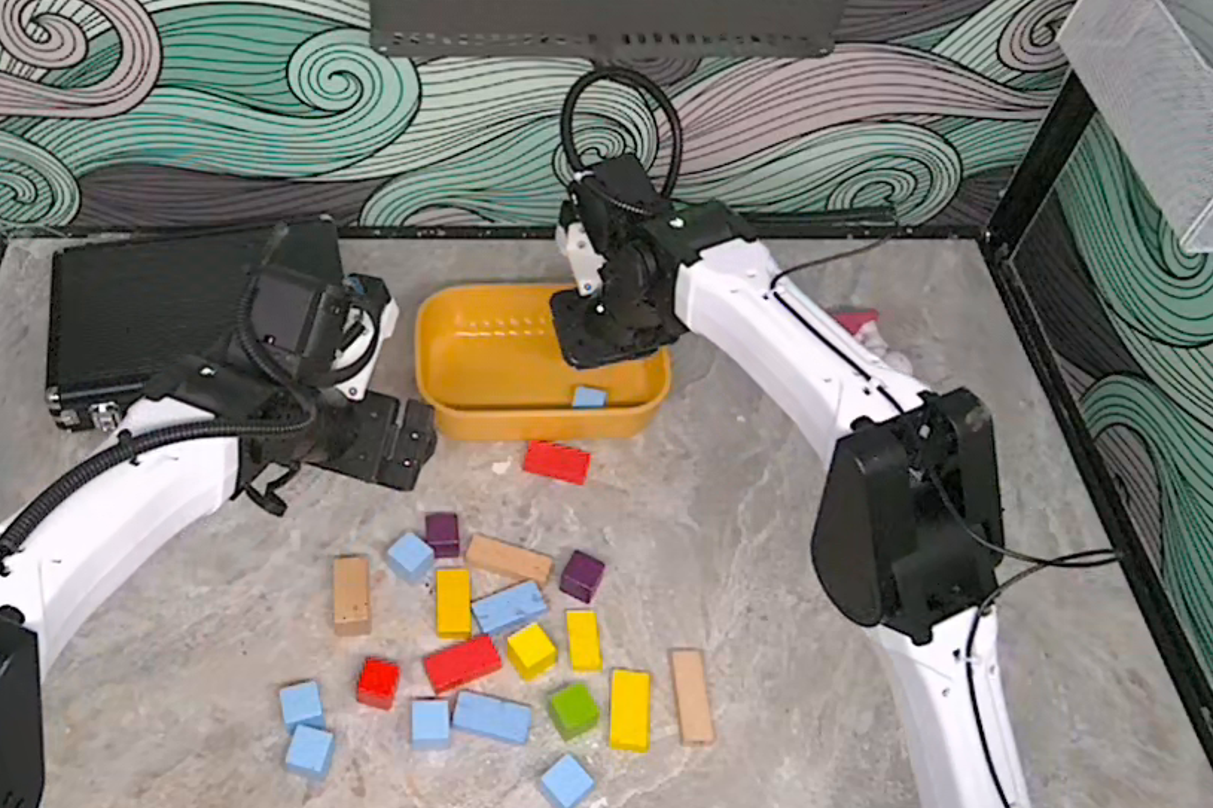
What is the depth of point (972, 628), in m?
0.625
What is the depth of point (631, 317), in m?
0.842
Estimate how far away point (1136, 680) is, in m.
0.903
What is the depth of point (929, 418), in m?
0.618
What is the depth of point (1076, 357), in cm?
115.0
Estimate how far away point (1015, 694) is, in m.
0.900
